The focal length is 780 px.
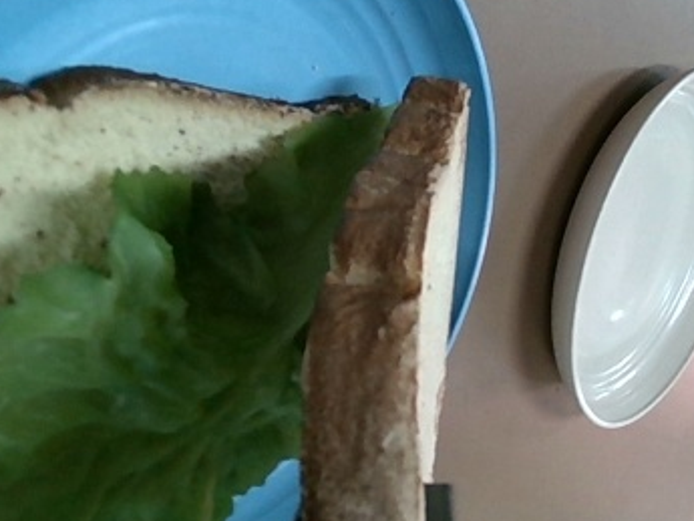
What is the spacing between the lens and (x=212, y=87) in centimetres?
20.2

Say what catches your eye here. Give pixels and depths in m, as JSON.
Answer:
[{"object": "lettuce", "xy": [103, 409], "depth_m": 0.175}]

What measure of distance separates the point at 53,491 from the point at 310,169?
0.094 metres

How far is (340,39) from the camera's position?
23.3cm

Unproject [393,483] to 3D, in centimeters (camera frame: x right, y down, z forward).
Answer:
(0.7, 3.3, 11.8)

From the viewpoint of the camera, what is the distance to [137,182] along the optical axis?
186 millimetres

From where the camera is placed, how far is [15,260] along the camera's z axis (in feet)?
0.557

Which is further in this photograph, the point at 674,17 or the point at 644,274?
the point at 644,274

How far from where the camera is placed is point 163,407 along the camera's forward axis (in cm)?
18.2

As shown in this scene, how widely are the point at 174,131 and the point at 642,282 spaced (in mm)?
337

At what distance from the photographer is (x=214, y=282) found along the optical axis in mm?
197

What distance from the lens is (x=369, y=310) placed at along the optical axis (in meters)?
0.124

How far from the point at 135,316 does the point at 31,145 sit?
0.042 metres

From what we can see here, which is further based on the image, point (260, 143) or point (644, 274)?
point (644, 274)

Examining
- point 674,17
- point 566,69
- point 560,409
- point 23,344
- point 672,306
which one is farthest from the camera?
point 672,306

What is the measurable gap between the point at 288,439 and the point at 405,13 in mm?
130

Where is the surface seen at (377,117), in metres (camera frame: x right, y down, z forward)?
(0.008, -0.038, 0.207)

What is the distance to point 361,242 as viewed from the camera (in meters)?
0.132
